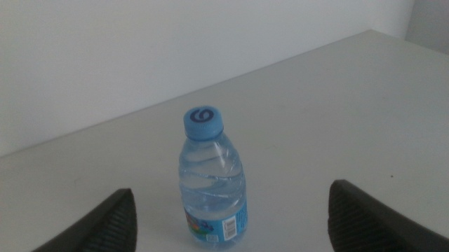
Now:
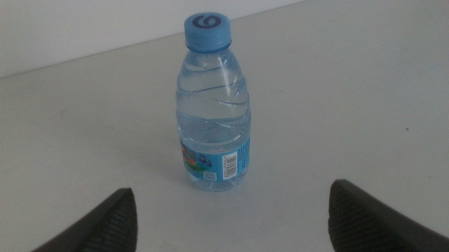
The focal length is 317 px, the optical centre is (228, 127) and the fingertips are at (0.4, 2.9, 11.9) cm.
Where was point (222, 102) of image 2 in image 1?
[219, 177]
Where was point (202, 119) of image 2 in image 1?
[202, 192]
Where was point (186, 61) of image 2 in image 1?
[185, 147]
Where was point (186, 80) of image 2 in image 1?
[187, 161]
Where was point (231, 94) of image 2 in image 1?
[226, 170]
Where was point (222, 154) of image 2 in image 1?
[222, 219]
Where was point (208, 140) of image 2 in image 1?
[208, 209]
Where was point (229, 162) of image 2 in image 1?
[229, 225]
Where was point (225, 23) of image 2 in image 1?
[217, 115]
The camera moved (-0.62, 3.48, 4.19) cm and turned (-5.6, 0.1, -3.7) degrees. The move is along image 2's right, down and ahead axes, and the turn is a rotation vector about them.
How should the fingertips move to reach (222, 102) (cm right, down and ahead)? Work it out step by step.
Same point in image 1: (219, 177)
Lens distortion: small
Without the rotation = (219, 177) rotated by (5.6, -0.1, 3.7) degrees = (216, 145)
Shift in y = 145 - 102 = 43 px
Pixels from centre = 145 - 127 = 18 px
Depth = (focal length * move down - pixels from centre * move ahead) / shift = (317 * 3.48 - 18 * 4.19) / 43 = (1103.16 - 75.42) / 43 = 1027.74 / 43 = 23.9 cm
Right of the camera = (x - centre x) * depth / focal length = (222 - 228) * 23.9 / 317 = -0.5 cm
Down from the camera = (y - centre y) * depth / focal length = (102 - 127) * 23.9 / 317 = -1.9 cm
From the fingertips = (right, down, depth) - fingertips = (-0.5, -1.9, 23.9) - (0.4, 2.9, 11.9) = (-0.9, -4.8, 12.0) cm
Is that point where the fingertips would close? no
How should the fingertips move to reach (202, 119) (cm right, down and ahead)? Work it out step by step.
Same point in image 1: (202, 192)
Lens distortion: small
Without the rotation = (202, 192) rotated by (5.6, -0.1, 3.7) degrees = (199, 158)
Shift in y = 158 - 119 = 39 px
Pixels from centre = 158 - 127 = 31 px
Depth = (focal length * move down - pixels from centre * move ahead) / shift = (317 * 3.48 - 31 * 4.19) / 39 = (1103.16 - 129.89) / 39 = 973.27 / 39 = 25.0 cm
Right of the camera = (x - centre x) * depth / focal length = (202 - 228) * 25.0 / 317 = -2.1 cm
Down from the camera = (y - centre y) * depth / focal length = (119 - 127) * 25.0 / 317 = -0.6 cm
From the fingertips = (right, down, depth) - fingertips = (-2.1, -0.6, 25.0) - (0.4, 2.9, 11.9) = (-2.5, -3.5, 13.1) cm
Is that point where the fingertips would close? no
